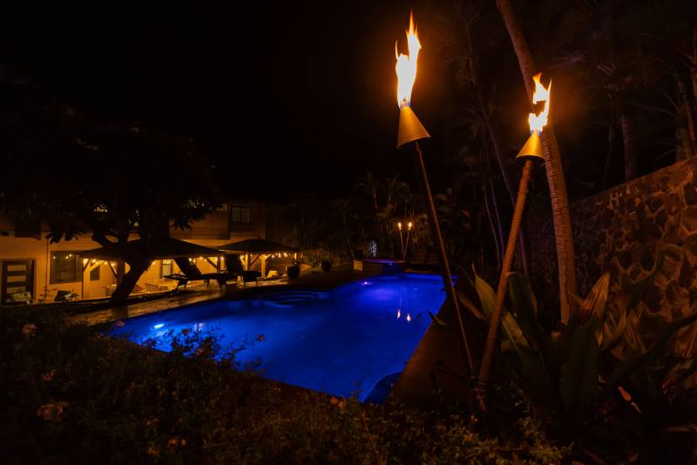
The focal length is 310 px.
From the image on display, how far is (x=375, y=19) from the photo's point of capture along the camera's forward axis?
11938mm

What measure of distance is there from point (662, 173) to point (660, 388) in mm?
3680

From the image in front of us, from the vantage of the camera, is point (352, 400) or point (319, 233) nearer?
point (352, 400)

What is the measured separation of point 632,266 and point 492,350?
4.48m

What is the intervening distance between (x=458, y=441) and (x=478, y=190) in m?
18.8

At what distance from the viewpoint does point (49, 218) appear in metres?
9.01

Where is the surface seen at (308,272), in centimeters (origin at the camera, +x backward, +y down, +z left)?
(-1747, 225, 221)

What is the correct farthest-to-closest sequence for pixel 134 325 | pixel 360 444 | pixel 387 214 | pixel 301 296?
pixel 387 214
pixel 301 296
pixel 134 325
pixel 360 444

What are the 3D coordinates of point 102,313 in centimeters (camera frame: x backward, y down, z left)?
(-751, 195, 589)

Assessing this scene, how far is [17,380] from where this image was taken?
112 inches

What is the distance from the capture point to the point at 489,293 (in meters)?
2.65

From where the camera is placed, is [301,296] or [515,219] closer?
[515,219]

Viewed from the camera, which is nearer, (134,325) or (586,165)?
(134,325)

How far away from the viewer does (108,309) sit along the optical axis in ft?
26.1

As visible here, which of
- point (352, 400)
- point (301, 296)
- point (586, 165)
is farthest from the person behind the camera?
point (586, 165)

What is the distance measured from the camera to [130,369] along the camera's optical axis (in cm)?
300

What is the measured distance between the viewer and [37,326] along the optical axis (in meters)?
4.10

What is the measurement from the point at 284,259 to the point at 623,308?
21232mm

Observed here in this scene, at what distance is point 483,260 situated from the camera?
695 inches

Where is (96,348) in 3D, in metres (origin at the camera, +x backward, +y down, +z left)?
(-3.46, 1.28, 2.78)

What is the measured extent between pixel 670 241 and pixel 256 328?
8.54 m

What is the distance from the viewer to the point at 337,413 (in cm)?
245

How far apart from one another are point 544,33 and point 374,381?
9.07m
